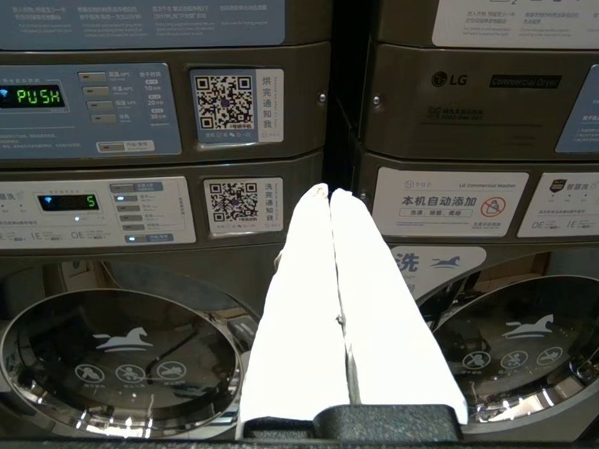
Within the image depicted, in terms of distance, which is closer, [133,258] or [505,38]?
[505,38]

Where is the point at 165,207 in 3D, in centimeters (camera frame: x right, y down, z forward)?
(-17.3, -2.2, 53.0)

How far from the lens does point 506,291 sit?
0.691 metres

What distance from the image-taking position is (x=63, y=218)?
0.525 m

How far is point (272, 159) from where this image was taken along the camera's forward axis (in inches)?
20.28

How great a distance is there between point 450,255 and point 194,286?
1.283ft

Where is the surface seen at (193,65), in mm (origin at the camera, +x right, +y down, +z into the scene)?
(-111, -167, 429)

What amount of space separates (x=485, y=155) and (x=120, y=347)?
0.662m

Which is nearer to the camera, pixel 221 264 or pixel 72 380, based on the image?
pixel 221 264

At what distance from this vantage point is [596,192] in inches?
21.90

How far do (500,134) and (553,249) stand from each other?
0.235m

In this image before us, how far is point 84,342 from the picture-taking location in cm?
71.1

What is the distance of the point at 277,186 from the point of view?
1.767 feet

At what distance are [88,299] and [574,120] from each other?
72.3cm

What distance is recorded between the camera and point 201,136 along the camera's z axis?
481 mm

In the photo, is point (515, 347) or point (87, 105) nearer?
point (87, 105)

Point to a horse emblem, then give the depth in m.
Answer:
(123, 339), 0.711 m

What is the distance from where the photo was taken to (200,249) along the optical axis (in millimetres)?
582
